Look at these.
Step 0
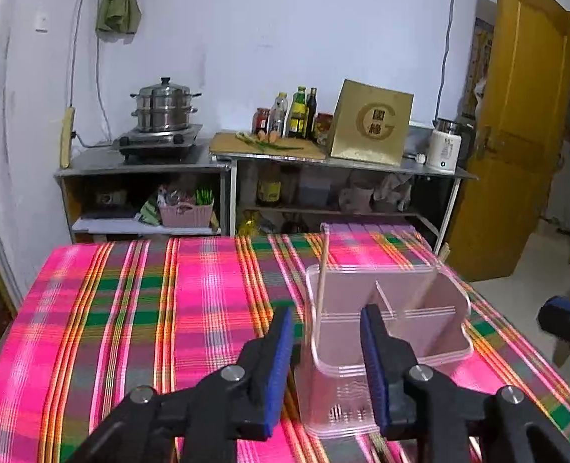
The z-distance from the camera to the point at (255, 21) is one hundred twenty-one centimetres.
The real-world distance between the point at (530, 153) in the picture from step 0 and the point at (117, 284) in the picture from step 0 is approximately one hundred ninety-five centimetres.
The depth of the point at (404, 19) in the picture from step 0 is one hundred twenty-five centimetres.
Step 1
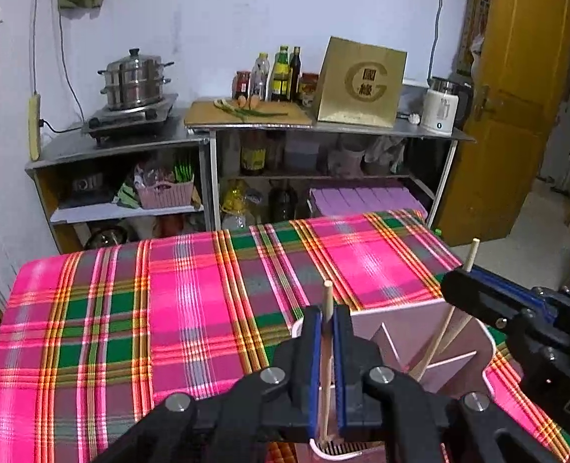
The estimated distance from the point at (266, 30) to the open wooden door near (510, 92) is one hundred twenty centimetres.
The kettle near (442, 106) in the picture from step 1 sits one hundred three centimetres from the camera.
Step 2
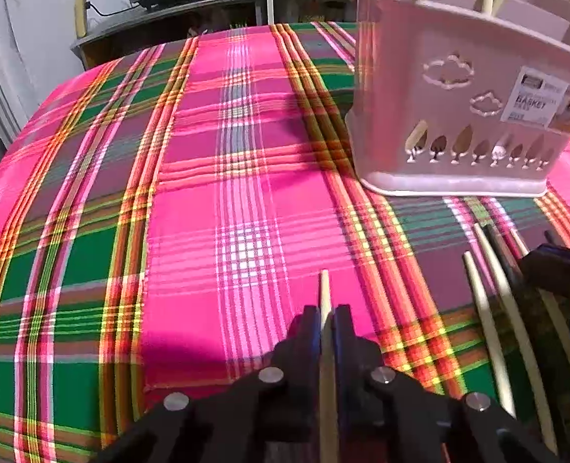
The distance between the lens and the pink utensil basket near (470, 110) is twelve centimetres.
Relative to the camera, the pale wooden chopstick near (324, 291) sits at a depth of thirteen centimetres.
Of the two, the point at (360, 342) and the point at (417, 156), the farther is the point at (417, 156).
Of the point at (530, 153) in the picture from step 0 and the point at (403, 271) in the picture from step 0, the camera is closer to the point at (403, 271) in the picture from step 0.
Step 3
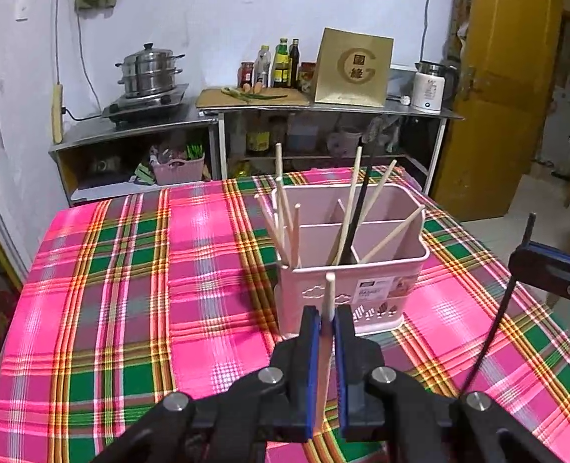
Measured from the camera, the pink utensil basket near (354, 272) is twenty-seven centimetres away.
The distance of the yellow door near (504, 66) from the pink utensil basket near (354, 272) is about one hundred sixty-six centimetres.
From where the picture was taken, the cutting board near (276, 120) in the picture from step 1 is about one hundred centimetres away.
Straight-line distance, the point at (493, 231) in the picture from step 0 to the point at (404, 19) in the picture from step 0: one hundred thirty-two centimetres.
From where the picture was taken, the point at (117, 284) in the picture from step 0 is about forty-two centimetres away.
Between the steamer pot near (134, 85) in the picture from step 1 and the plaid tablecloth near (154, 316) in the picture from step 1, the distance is ninety-two centimetres.
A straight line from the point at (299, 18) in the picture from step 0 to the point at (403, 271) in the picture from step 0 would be one hundred forty-three centimetres long.
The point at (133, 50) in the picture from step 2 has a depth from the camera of ninety-six centimetres.
